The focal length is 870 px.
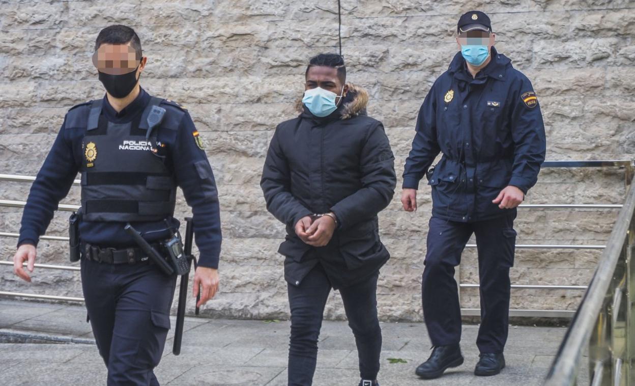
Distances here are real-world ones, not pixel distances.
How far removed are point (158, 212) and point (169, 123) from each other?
0.37 metres

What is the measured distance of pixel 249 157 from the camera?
6.82 metres

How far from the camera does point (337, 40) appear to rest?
666 centimetres

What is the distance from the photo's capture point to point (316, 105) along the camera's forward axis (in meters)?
4.17

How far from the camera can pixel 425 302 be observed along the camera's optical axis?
16.3ft

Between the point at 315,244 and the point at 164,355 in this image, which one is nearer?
the point at 315,244

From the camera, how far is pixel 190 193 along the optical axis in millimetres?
3646

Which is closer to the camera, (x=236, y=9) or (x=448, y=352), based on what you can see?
(x=448, y=352)

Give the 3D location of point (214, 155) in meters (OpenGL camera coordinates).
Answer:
(-0.81, 0.30, -6.88)

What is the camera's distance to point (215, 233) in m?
3.65

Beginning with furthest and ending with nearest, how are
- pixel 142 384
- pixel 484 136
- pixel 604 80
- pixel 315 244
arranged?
pixel 604 80
pixel 484 136
pixel 315 244
pixel 142 384

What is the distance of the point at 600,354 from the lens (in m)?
2.13

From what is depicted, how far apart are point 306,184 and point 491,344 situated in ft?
5.23

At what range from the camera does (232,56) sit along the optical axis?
684 cm

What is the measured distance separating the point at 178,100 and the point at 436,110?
8.65 feet

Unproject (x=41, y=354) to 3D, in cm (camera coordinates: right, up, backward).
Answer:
(-180, -105, -565)

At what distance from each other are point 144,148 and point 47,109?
397 cm

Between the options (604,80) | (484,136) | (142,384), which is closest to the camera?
(142,384)

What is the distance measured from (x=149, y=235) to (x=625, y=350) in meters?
1.88

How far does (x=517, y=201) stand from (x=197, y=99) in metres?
3.14

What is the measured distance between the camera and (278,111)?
6.77 m

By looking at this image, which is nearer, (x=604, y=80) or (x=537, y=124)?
(x=537, y=124)

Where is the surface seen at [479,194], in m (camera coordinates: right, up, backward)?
(0.90, -0.01, -4.82)
